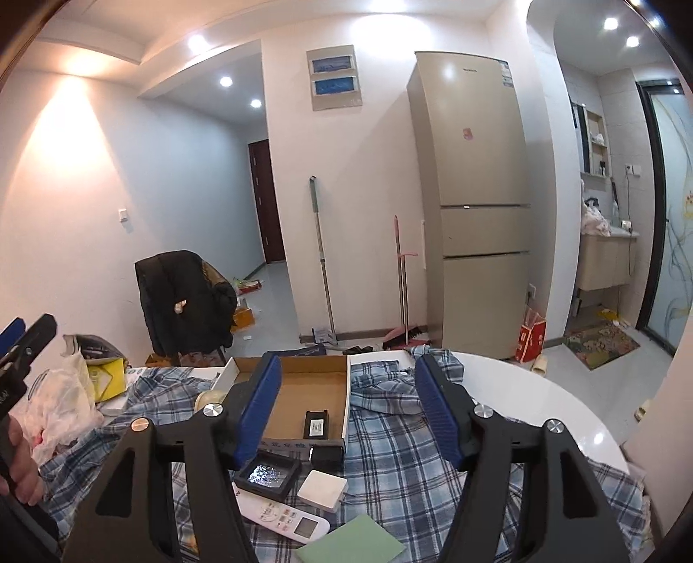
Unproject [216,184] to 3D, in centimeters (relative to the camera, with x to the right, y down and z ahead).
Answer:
(-167.1, -136.3, 297.8)

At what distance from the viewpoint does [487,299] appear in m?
1.277

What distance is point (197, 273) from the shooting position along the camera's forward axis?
1.400m

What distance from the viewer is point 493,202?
1095mm

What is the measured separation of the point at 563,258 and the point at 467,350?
2.782 ft

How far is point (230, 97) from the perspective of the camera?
2.322m

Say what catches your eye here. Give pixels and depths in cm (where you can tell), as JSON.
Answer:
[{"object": "black jacket", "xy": [182, 298], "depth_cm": 136.7}, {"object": "open cardboard box", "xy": [312, 390], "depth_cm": 44.3}, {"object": "white remote", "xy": [286, 518]}, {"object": "round white table", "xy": [542, 403], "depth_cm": 32.2}, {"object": "checked cloth", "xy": [390, 455], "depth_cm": 30.6}, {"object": "black windowed case", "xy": [267, 474], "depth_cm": 26.5}]

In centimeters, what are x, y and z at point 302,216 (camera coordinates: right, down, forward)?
(-27.8, -47.5, 167.7)

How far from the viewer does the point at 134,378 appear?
45.9 cm

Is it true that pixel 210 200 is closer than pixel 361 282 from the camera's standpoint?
No

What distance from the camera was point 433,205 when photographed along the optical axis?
128.2 centimetres

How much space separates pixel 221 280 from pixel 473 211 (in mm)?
1441

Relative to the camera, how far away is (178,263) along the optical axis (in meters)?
1.346

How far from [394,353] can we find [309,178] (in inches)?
54.70

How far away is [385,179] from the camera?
1.558 meters

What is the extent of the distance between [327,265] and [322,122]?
95.4cm

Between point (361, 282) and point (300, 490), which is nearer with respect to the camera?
point (300, 490)

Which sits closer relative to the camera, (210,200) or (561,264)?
(561,264)
